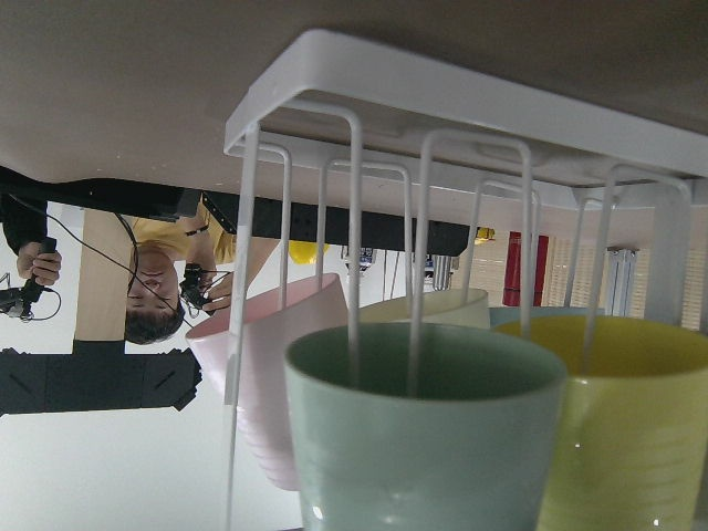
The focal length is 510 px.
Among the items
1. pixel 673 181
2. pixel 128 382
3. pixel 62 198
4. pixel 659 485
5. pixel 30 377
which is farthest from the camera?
pixel 128 382

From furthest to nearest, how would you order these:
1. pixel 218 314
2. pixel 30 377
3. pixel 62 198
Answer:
pixel 30 377 → pixel 62 198 → pixel 218 314

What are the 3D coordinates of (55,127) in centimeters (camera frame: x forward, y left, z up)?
(28.8, 16.7, 7.9)

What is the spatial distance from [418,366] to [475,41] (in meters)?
0.101

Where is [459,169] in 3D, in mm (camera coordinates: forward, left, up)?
(291, -59, 56)

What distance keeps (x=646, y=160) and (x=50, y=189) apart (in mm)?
558

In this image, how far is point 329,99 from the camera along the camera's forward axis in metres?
0.170

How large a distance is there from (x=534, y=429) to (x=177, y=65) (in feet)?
0.486

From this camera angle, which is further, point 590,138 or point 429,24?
point 590,138

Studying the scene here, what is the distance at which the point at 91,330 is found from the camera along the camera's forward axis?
106.5 cm

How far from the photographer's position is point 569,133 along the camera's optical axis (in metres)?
0.153

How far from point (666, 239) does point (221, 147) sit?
0.251 meters

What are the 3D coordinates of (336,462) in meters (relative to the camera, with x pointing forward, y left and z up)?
(0.118, 0.004, -0.045)

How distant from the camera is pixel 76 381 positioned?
105.2 centimetres

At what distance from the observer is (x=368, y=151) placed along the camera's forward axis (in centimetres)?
26.8

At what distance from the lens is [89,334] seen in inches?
41.87

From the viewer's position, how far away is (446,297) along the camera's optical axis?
289mm

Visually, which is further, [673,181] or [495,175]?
[495,175]

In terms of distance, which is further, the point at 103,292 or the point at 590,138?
the point at 103,292

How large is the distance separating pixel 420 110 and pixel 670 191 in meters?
0.201

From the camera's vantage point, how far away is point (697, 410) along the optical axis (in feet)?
0.488

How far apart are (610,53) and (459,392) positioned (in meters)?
0.109

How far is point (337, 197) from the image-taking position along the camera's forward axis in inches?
20.29
